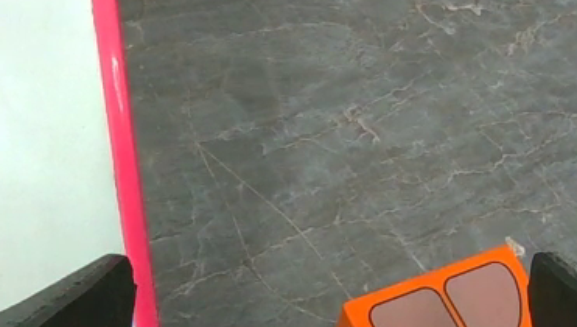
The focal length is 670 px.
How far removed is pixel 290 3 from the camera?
0.344 meters

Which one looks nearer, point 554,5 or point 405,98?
point 405,98

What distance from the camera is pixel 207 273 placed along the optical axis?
24.5 centimetres

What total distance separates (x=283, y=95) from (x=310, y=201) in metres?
0.059

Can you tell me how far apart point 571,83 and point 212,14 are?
180 millimetres

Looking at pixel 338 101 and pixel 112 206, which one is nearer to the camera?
pixel 112 206

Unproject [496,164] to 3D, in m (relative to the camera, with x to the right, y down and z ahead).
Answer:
(0.091, 0.000, 0.288)

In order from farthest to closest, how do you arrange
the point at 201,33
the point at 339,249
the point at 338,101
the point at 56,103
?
the point at 201,33 > the point at 338,101 > the point at 339,249 > the point at 56,103

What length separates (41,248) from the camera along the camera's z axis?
171mm

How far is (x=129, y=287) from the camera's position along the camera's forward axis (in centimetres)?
14.6

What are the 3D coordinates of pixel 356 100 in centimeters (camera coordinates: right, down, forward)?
(3.2, -2.9, 30.6)

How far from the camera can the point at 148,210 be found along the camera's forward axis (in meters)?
0.261

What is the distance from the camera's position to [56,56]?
0.167 m

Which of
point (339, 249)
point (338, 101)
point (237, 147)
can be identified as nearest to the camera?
point (339, 249)

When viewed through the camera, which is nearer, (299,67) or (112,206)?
(112,206)

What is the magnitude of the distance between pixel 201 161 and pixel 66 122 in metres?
0.111

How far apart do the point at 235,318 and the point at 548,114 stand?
177 millimetres

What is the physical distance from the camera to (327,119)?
29.7cm

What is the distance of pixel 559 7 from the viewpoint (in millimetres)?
362

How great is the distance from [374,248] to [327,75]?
0.310 feet

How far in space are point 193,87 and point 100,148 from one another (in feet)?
0.447

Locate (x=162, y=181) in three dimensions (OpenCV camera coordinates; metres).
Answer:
(-0.049, 0.007, 0.270)

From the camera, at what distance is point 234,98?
300 millimetres
